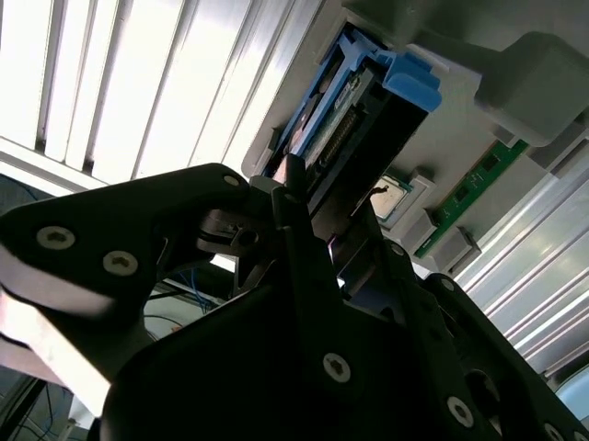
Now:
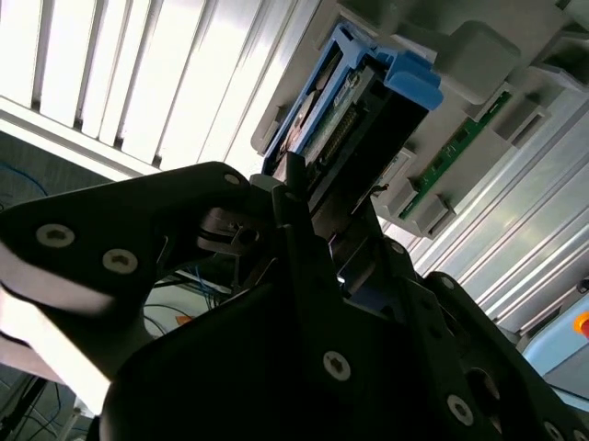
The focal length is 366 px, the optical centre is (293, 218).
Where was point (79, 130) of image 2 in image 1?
[42, 153]
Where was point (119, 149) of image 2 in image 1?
[89, 174]
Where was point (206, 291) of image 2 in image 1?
[203, 302]
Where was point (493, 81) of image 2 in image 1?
[569, 115]
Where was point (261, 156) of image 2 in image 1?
hidden
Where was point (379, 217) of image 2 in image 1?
hidden
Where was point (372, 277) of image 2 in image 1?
on the gripper
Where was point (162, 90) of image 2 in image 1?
[136, 107]
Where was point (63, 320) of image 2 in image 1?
on the gripper
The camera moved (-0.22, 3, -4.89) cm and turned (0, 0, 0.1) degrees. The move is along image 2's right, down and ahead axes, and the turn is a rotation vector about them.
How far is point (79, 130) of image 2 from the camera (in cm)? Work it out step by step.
Same point in image 1: (42, 153)
Lens distortion: small
With the camera's turn undone = (42, 153) rotated by (0, 0, -0.1) degrees = (42, 153)
Disparity in x = 42 − 79 = -37 px
Pixels from centre = 42 − 293 = -251 px
Depth = (focal length × move right − pixels from centre × move ahead) / disparity = (366 × (-0.22) − (-251) × (-4.89)) / (-37) = (-80.52 − 1227.39) / (-37) = -1307.91 / (-37) = 35.3 cm
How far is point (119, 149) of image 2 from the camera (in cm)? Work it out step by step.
Same point in image 1: (89, 174)
Lens distortion: small
With the camera's turn undone = (89, 174) rotated by (0, 0, -0.1) degrees = (89, 174)
Disparity in x = 89 − 119 = -30 px
Pixels from centre = 89 − 293 = -204 px
Depth = (focal length × move right − pixels from centre × move ahead) / disparity = (366 × (-0.22) − (-204) × (-4.89)) / (-30) = (-80.52 − 997.56) / (-30) = -1078.08 / (-30) = 35.9 cm
